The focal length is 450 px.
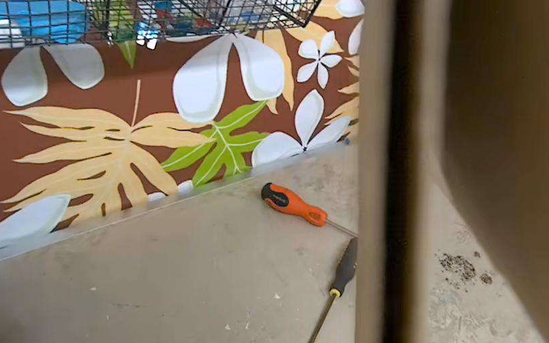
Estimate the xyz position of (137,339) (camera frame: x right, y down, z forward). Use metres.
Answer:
(-0.142, 0.174, 0.536)

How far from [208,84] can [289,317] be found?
0.345 metres

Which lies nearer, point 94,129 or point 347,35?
point 94,129

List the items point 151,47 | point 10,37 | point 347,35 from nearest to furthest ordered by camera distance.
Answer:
point 10,37, point 151,47, point 347,35

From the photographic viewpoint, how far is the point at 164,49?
2.159 feet

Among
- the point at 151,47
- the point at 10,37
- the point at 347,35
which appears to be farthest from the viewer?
the point at 347,35

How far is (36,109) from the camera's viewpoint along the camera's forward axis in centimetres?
61.3

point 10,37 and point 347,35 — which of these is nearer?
point 10,37

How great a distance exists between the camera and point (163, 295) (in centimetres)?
58.5

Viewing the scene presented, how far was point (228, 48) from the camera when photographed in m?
0.705

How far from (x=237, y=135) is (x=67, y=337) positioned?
0.372m

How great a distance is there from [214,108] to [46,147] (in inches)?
8.62

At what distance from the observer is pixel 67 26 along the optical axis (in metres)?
0.454

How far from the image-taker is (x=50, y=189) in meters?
0.669

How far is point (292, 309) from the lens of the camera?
1.861 feet

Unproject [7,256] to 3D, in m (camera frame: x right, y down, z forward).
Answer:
(-0.309, 0.099, 0.635)

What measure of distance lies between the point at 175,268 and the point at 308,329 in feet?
0.622

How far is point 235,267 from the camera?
622 mm

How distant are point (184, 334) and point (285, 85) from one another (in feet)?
1.377

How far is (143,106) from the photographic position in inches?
26.82

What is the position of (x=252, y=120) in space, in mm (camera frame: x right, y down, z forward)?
(-28, -78, 793)

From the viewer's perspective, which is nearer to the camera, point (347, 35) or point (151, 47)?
point (151, 47)

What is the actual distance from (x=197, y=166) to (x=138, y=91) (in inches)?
6.04
